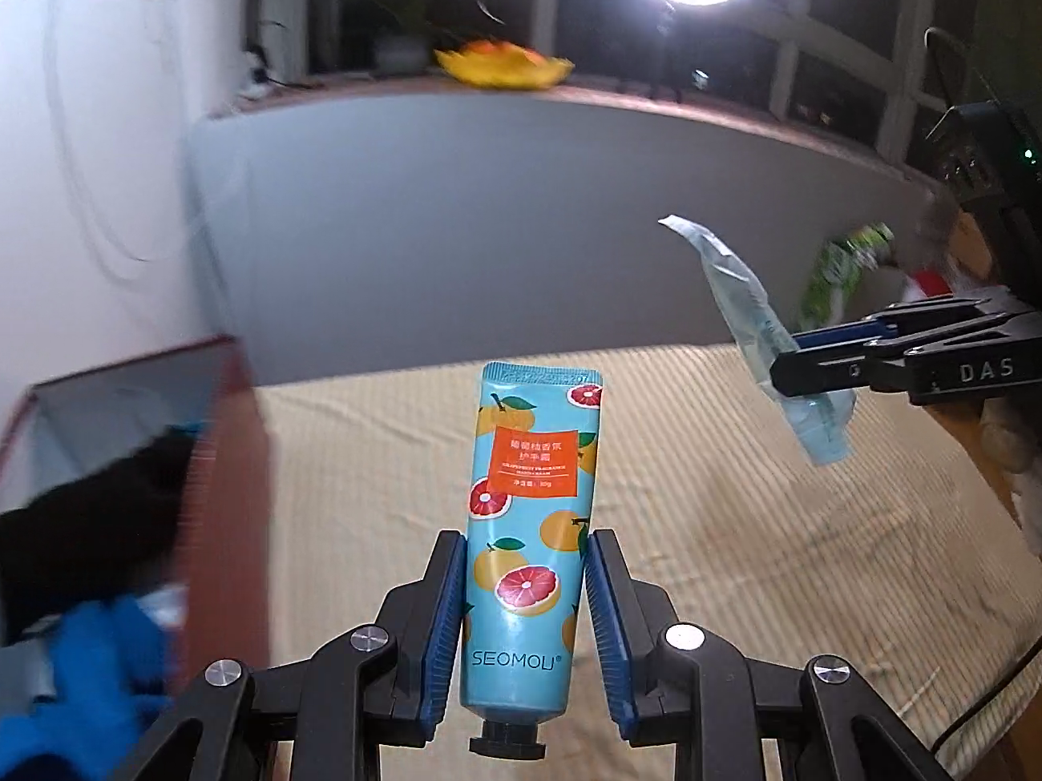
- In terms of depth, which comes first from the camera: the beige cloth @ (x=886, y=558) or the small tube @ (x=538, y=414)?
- the small tube
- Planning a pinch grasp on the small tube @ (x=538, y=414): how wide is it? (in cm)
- around 2.8 cm
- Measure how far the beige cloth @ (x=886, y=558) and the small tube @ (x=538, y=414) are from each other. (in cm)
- around 31.6 cm
